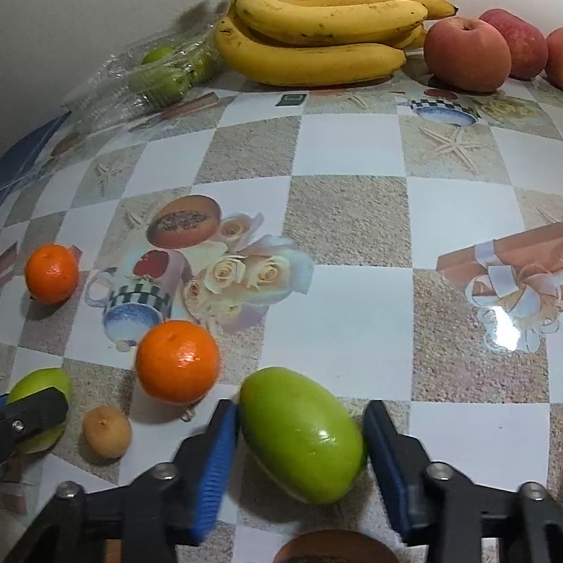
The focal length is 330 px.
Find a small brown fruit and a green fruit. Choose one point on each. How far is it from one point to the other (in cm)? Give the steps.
Small brown fruit: pixel (104, 424), depth ≈ 12.8 cm
Green fruit: pixel (297, 429), depth ≈ 10.0 cm
Difference across the image ≈ 8.8 cm
Depth difference = 12.8 - 10.0 = 2.8 cm
Distance = √(difference across the image² + depth difference²) = √(8.8² + 2.8²) = 9.2 cm
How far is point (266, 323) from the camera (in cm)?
15.2
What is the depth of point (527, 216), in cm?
14.4
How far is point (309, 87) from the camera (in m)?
0.22
